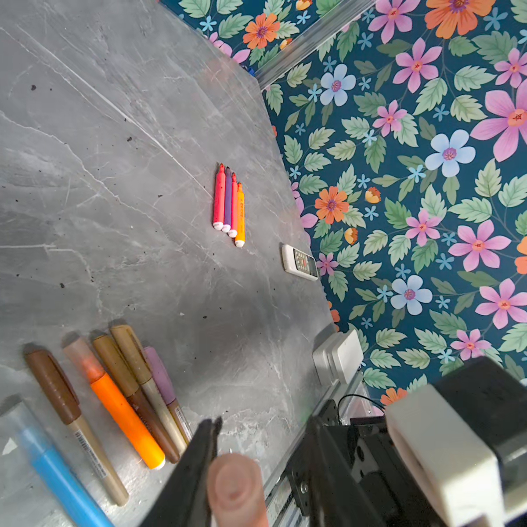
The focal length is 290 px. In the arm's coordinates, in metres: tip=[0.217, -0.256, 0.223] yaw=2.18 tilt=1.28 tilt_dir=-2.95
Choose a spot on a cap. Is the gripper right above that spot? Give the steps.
Cap: pixel (44, 366)
Spot straight below the gripper: (15, 457)
Offset right in the image: about -0.007 m (measured parallel to the ground, though from here the point appears right of the landing spot)
Offset up in the image: about 0.054 m
Image right, in the arm's axes = (cos(yaw), sin(yaw)) = (cos(2.18), sin(2.18)) = (-0.572, 0.820)
Image up, in the arm's axes = (-sin(yaw), cos(yaw)) = (-0.820, -0.572)
Move = offset right * image right + offset up * image up = -0.007 * (-0.572, 0.820) + 0.054 * (-0.820, -0.572) = (-0.040, -0.037) m
New position = tip + move = (0.217, -0.256) + (-0.040, -0.037) = (0.177, -0.293) m
Distance to move = sqrt((-0.040)^2 + (-0.037)^2) = 0.054 m
Lined up (within 0.02 m)? 0.054 >= 0.02, so no
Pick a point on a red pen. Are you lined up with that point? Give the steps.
Red pen: pixel (220, 174)
Spot straight below the gripper: (15, 457)
Offset right in the image: about 0.126 m
Offset up in the image: about 0.374 m
Image right, in the arm's axes = (cos(yaw), sin(yaw)) = (cos(2.18), sin(2.18)) = (-0.572, 0.820)
Image up, in the arm's axes = (-sin(yaw), cos(yaw)) = (-0.820, -0.572)
Move = offset right * image right + offset up * image up = 0.126 * (-0.572, 0.820) + 0.374 * (-0.820, -0.572) = (-0.379, -0.111) m
New position = tip + move = (0.217, -0.256) + (-0.379, -0.111) = (-0.162, -0.367) m
Distance to move = sqrt((-0.379)^2 + (-0.111)^2) = 0.395 m
Lined up (within 0.02 m)? 0.395 >= 0.02, so no
